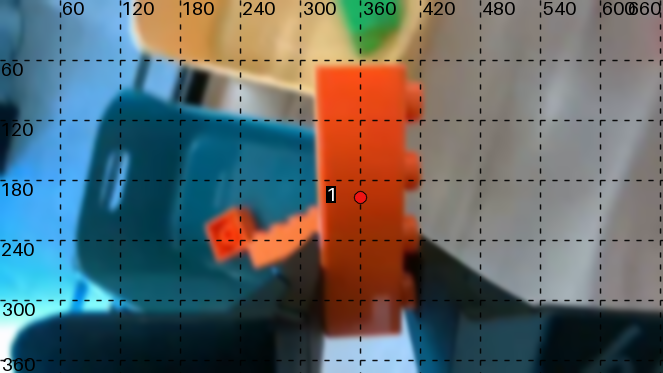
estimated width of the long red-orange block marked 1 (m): 0.021
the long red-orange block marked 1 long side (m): 0.066
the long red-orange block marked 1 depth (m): 0.081
